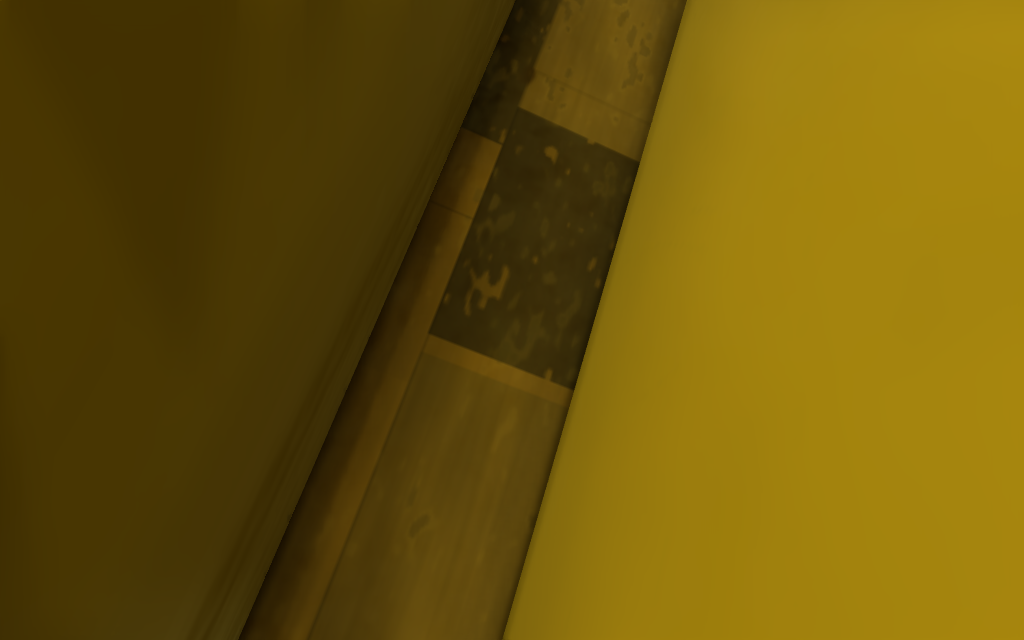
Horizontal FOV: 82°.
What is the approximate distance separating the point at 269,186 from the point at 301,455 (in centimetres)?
23.4

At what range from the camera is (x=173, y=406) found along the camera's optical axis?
9.4cm

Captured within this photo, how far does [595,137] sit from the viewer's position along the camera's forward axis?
534 millimetres

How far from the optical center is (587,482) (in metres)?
0.36

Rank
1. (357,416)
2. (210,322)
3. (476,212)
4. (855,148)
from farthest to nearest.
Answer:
(476,212) > (357,416) > (855,148) > (210,322)

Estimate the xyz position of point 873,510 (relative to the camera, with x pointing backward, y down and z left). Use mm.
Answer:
(-157, 50, -96)

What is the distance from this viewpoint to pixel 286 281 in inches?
5.23

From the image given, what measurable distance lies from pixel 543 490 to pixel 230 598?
230mm

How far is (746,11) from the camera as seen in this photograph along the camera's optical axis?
0.42 meters

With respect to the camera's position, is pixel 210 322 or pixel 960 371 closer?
pixel 210 322

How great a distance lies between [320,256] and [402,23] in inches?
2.43

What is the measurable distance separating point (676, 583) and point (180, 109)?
231 millimetres

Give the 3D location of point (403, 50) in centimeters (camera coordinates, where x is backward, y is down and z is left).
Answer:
(-15.7, -7.2, 2.9)

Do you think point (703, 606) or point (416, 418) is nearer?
point (703, 606)

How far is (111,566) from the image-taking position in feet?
0.31

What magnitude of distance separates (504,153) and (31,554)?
1.545 ft

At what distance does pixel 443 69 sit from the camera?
25.0 cm

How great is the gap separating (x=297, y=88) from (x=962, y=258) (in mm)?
171

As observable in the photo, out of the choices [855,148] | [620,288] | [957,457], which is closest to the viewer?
[957,457]

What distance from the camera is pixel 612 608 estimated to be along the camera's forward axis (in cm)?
27.0

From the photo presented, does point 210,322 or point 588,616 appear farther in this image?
point 588,616

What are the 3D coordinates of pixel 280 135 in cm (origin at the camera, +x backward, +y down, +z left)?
(-9.3, -2.9, 3.6)

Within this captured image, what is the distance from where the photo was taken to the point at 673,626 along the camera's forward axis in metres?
0.22
